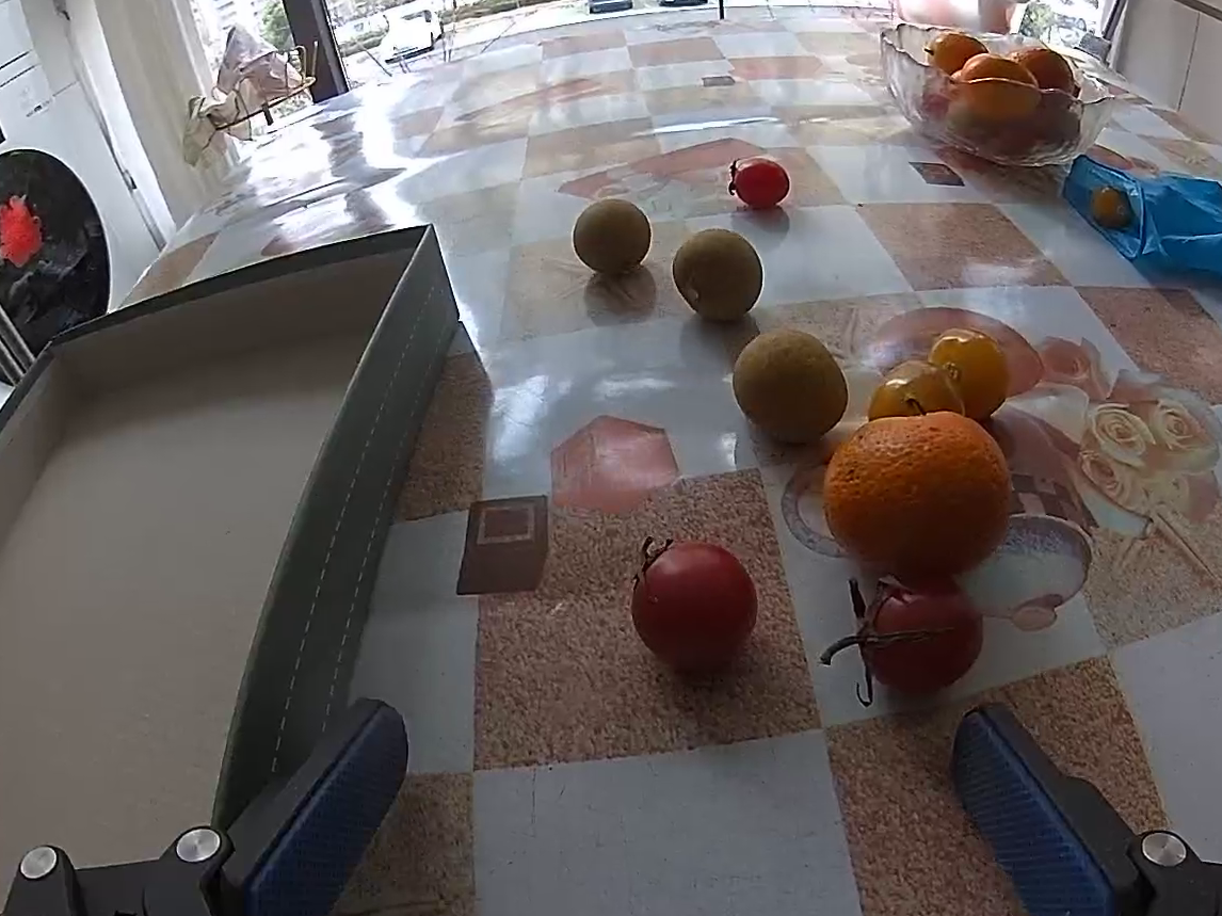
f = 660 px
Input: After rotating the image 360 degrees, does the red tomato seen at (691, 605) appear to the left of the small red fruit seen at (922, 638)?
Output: yes
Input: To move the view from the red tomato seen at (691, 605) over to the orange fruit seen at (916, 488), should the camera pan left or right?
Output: right
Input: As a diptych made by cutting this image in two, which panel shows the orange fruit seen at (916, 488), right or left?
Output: right
